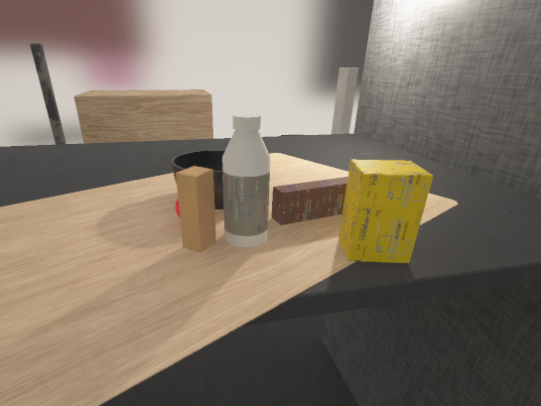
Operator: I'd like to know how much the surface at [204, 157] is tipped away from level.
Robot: 87 deg
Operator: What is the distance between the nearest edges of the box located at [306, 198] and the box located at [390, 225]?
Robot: 0.059 m
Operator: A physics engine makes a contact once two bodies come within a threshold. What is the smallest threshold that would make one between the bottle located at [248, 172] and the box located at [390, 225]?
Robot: 0.089 m
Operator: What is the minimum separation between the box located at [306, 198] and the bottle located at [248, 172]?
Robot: 0.030 m
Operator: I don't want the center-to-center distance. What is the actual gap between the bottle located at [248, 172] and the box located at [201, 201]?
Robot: 0.012 m
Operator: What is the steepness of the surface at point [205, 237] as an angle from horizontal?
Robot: 90 deg
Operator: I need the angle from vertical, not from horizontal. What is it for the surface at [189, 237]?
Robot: 0 deg
